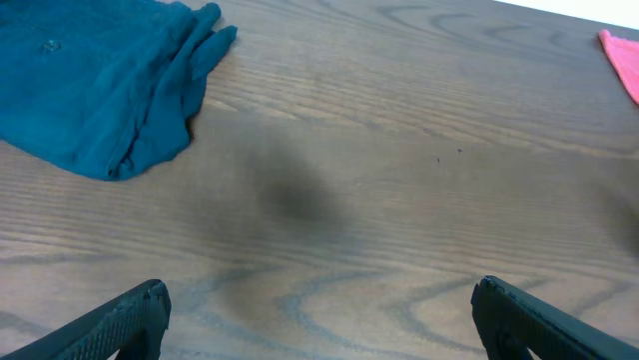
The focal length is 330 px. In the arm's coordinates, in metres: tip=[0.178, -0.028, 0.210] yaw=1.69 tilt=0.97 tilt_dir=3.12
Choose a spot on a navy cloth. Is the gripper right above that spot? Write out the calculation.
Navy cloth: pixel (107, 60)
Going straight down, the gripper lands at: (268, 335)
Gap right in the picture ~ -0.203 m
Gap up in the picture ~ 0.268 m
Picture right, in the arm's axes = (cos(yaw), sin(yaw)) = (cos(1.69), sin(1.69)) = (-0.119, 0.993)
Picture up, in the arm's axes = (-sin(yaw), cos(yaw)) = (-0.993, -0.119)
Move = gap right * picture right + gap up * picture up = -0.203 * (-0.119, 0.993) + 0.268 * (-0.993, -0.119) = (-0.242, -0.233) m
Target = tip + move = (0.178, -0.028) + (-0.242, -0.233) = (-0.064, -0.261) m
Distance to move = sqrt((-0.242)**2 + (-0.233)**2) = 0.336 m
Lined up (within 0.02 m)? 0.336 >= 0.02, so no
